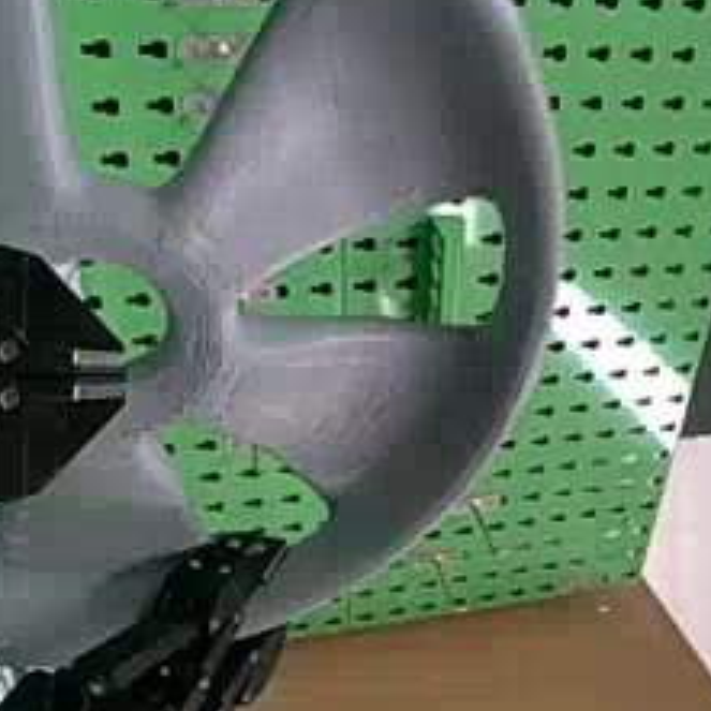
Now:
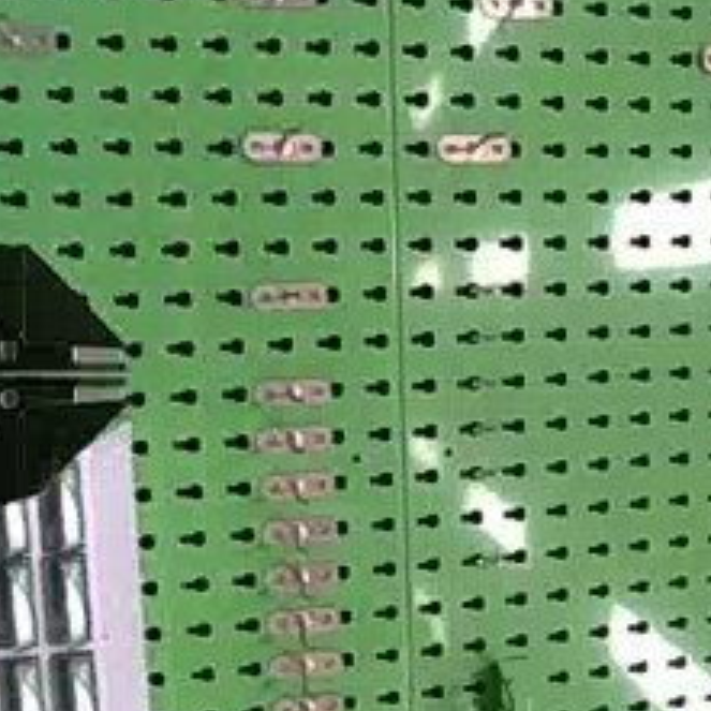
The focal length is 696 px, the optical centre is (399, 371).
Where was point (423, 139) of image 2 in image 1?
out of view
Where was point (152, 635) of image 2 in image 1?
hidden
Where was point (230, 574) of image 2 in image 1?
[143, 94]
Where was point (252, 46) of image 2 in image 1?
out of view
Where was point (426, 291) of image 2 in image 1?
out of view
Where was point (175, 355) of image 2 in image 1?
out of view
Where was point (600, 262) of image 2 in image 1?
out of view
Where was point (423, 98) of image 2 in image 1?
out of view
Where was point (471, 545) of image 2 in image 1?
hidden
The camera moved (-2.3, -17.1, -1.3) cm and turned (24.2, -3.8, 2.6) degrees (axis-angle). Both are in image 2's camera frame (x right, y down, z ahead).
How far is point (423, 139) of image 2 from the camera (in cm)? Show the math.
In image 1: out of view, so can't triangulate
Depth: about 71.9 cm
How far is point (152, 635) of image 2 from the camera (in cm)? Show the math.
In image 1: hidden, so can't triangulate
Depth: about 73.2 cm
